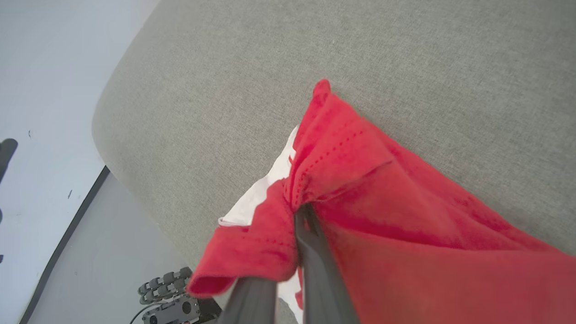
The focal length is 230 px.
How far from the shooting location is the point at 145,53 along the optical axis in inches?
14.47

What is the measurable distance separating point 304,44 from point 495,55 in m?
0.171

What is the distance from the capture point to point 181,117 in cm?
29.6

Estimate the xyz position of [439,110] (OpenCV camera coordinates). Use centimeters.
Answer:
(12.1, -4.1, 17.7)

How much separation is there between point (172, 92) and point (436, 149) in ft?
1.062

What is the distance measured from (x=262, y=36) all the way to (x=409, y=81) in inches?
7.03

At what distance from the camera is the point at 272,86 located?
24.8 cm

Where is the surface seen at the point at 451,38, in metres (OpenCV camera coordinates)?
(0.144, -0.109, 0.190)

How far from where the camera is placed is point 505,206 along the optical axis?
14.7 centimetres

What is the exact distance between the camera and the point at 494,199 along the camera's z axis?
0.150m

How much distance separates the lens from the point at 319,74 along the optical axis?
227 millimetres

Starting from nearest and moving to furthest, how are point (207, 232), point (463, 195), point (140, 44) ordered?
point (463, 195), point (207, 232), point (140, 44)

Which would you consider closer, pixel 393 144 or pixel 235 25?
pixel 393 144

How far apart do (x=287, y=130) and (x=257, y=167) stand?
4.9cm

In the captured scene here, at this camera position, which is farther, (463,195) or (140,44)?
(140,44)

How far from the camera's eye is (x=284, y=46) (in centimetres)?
25.6

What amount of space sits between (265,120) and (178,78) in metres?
0.166

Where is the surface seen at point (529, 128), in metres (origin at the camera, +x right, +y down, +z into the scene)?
(0.173, -0.024, 0.153)

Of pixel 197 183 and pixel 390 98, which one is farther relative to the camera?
pixel 197 183

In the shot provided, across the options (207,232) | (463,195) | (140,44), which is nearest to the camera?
(463,195)

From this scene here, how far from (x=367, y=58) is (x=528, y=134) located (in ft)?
0.453

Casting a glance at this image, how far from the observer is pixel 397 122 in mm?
186

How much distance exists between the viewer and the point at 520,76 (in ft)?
0.537
